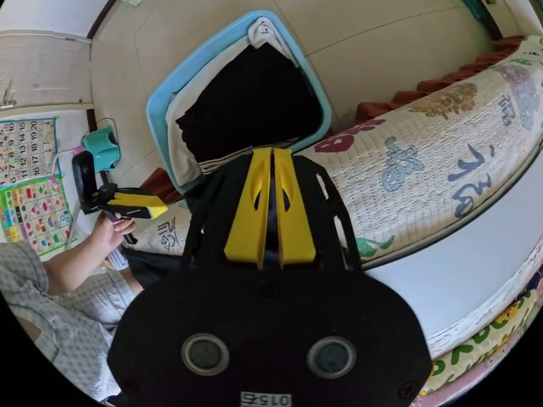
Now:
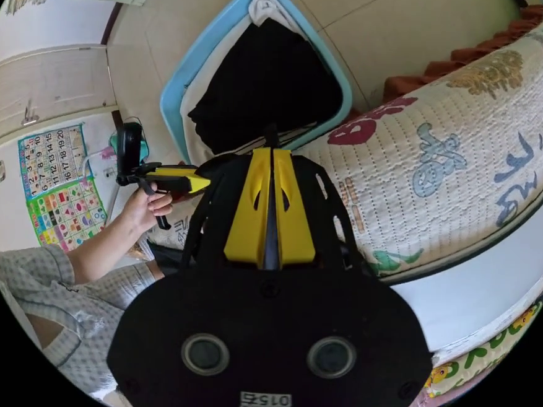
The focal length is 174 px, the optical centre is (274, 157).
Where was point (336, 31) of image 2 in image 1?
[318, 59]
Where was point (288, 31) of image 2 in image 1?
[281, 56]
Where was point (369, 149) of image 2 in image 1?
[349, 156]
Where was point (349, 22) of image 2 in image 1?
[330, 52]
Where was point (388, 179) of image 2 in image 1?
[363, 178]
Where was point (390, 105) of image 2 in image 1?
[364, 125]
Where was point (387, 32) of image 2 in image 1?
[363, 63]
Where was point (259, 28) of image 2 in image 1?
[256, 50]
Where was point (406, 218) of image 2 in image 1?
[378, 209]
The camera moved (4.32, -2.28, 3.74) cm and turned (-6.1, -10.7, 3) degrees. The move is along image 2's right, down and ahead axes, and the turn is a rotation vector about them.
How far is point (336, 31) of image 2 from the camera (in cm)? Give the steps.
In image 1: (318, 59)
Lens distortion: too large to triangulate
Depth ≈ 47.6 cm
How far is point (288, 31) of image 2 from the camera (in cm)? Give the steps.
In image 1: (281, 56)
Lens distortion: too large to triangulate
Depth ≈ 30.7 cm
